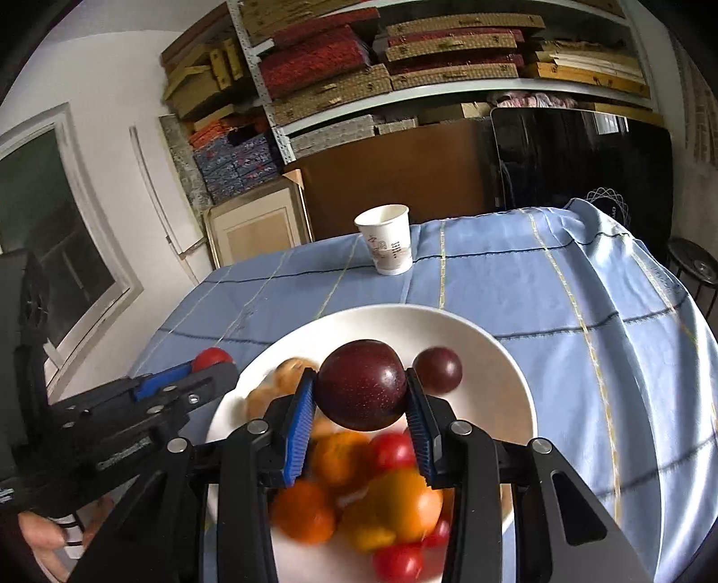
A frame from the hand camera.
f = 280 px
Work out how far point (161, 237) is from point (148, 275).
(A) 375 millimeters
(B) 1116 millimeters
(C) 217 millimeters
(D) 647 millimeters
C
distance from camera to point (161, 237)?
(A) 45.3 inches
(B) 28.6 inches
A
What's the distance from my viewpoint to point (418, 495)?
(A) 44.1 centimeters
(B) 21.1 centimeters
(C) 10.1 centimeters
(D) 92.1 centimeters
C
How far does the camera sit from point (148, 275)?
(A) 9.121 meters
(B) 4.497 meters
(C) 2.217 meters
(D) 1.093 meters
D
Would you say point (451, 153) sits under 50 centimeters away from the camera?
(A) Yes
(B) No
B
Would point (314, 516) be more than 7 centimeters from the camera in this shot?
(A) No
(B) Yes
B
